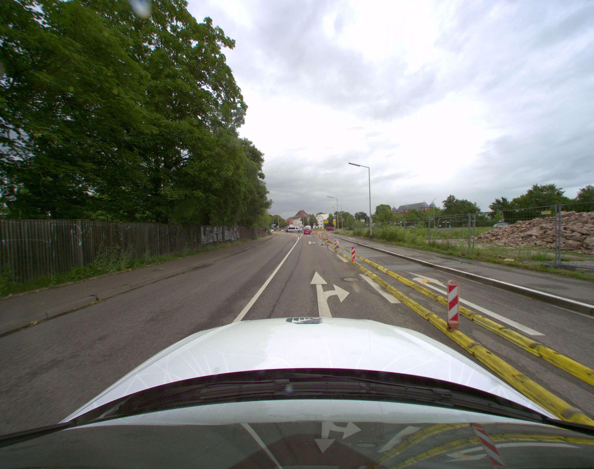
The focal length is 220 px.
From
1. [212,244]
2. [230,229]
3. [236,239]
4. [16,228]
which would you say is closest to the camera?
[16,228]

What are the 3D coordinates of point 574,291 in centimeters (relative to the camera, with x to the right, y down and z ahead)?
(559, 117, 454)

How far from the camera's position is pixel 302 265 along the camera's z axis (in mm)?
8750

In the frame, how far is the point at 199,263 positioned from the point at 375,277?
309 inches

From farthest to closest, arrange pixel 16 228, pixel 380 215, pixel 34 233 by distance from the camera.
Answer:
pixel 380 215 → pixel 34 233 → pixel 16 228

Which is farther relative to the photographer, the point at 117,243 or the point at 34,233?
the point at 117,243

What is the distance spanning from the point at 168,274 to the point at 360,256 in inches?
330

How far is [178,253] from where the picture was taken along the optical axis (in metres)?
12.4

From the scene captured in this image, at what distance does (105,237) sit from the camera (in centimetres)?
873

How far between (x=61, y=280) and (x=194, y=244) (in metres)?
7.76

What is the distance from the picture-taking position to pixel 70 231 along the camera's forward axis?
7.45 metres

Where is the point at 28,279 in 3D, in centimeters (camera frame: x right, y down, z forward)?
(-733, 122, 598)

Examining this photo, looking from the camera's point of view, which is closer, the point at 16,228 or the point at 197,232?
the point at 16,228

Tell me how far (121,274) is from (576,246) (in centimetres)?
1986

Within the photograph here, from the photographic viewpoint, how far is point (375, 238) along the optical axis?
23928 mm

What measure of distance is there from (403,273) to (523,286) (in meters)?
2.56

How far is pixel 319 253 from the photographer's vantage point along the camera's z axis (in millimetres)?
12965

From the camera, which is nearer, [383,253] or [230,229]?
[383,253]

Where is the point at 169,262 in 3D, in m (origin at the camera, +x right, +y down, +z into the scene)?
(-5.92, 1.30, 9.99)

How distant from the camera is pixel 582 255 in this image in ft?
29.2

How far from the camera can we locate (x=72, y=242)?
24.6 feet

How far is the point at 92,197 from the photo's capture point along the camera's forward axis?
866 cm

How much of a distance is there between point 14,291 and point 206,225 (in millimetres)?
12296
